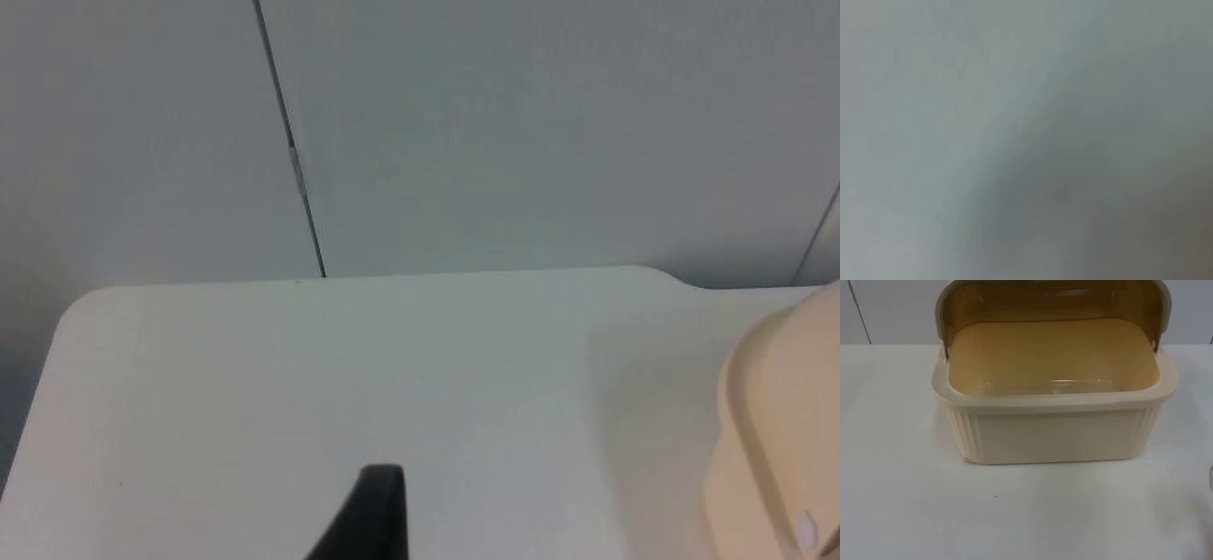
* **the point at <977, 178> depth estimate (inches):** 5.5
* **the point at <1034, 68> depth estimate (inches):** 5.3
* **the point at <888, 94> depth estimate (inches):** 5.5
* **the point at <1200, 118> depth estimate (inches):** 5.3
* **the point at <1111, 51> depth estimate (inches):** 5.3
